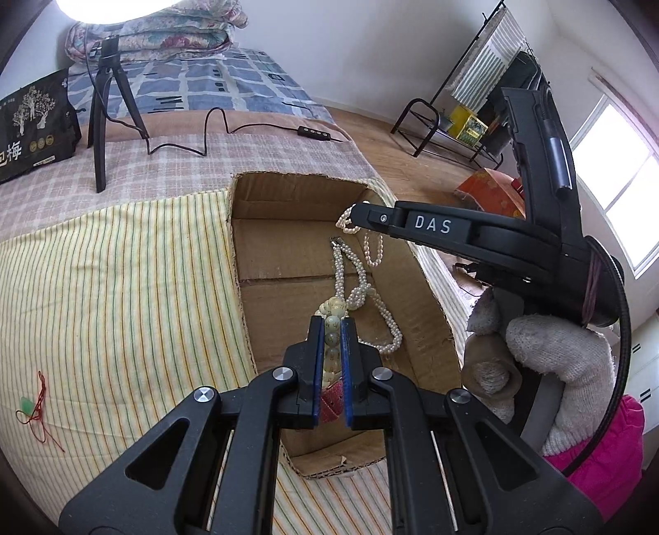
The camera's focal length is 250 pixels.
The spot at <251, 397> and the striped bed cover at <124, 268>: distance? Roughly is fine. Answer in a sentence.
The distance separating the spot at <251, 397> and the striped bed cover at <124, 268> is roughly 8 inches.
Which would the camera see as farther away: the red woven strip at <332, 405> or the striped bed cover at <124, 268>? Answer in a sentence.
Between the striped bed cover at <124, 268> and the red woven strip at <332, 405>, the one that lies farther from the camera is the striped bed cover.
Tell me the distance from the viewpoint to the spot at <346, 177>. Roughly is fine. Answer in a sentence.
Along the camera's viewing axis, the spot at <346, 177> is 16 inches out.
Of the spot at <362, 68> and the spot at <363, 428>, which has the smaller depth? Answer in a sentence.
Comparing the spot at <362, 68> and the spot at <363, 428>, the smaller distance from the camera belongs to the spot at <363, 428>.
What's the camera depth reading for the spot at <319, 114>? Roughly is fine. Answer in a sentence.
The scene depth at the spot at <319, 114> is 24 inches.
How far do you reckon the red woven strip at <332, 405> is from the spot at <363, 428>? Roughly is fine. Answer in a sentence.
A string stretched from the red woven strip at <332, 405> to the spot at <363, 428> would measure 3 inches.
Is the distance from the camera to the spot at <498, 184> greater than the distance to the spot at <500, 396>?
Yep.
Any idea how far the spot at <500, 396> is from the spot at <498, 184>? Roughly is fine. Answer in a sentence.
As the crow flies, the spot at <500, 396> to the spot at <498, 184> is 62 inches.
